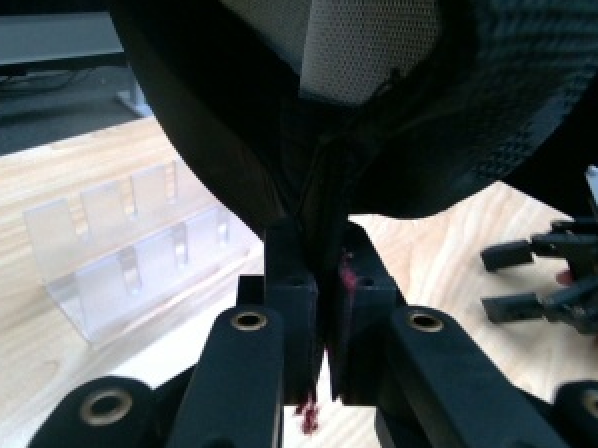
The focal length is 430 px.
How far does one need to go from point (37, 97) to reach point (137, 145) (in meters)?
1.585

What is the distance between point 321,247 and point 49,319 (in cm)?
26.0

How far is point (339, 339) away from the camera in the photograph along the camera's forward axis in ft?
0.282

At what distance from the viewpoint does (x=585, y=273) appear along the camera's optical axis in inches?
14.38

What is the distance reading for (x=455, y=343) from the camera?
6.9cm

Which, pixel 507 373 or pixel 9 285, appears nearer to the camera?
pixel 9 285

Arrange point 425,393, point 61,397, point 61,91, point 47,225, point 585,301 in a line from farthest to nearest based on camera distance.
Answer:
point 61,91
point 585,301
point 47,225
point 61,397
point 425,393

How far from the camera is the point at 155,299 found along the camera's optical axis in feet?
0.979

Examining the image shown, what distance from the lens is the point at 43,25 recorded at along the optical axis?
139.1 centimetres

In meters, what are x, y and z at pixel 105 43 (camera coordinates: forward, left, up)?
(1.590, 0.737, 0.688)

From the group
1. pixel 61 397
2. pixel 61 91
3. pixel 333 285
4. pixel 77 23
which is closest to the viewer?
pixel 333 285

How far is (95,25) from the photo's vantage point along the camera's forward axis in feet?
5.018

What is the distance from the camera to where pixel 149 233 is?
34.9cm

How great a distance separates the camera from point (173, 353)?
0.278m

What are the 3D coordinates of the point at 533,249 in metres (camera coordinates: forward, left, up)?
(0.394, -0.204, -0.022)

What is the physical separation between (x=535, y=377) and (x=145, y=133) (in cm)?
43.3

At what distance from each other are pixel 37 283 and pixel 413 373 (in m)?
0.307

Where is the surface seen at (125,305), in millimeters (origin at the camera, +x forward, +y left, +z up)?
(275, 114, -53)

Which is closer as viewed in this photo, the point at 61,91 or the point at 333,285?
the point at 333,285

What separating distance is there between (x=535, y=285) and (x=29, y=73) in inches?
80.25

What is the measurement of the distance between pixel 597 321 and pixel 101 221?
0.356m

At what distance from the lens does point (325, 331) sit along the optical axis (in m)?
0.095
